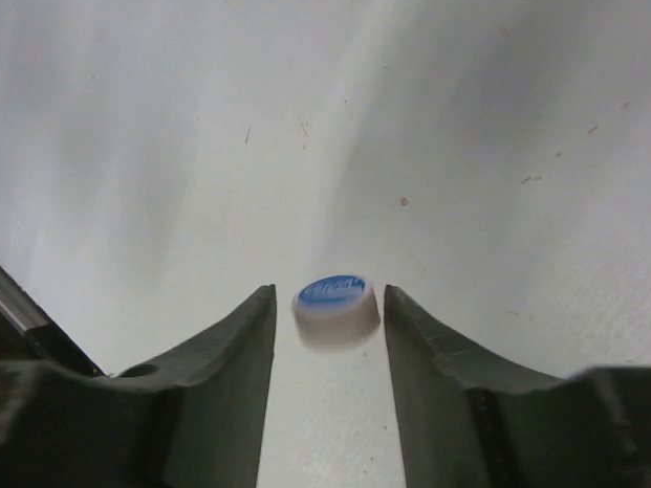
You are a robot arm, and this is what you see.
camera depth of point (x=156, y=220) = 29.4 cm
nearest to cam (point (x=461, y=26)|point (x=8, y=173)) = Point (x=461, y=26)
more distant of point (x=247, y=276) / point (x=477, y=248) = Point (x=247, y=276)
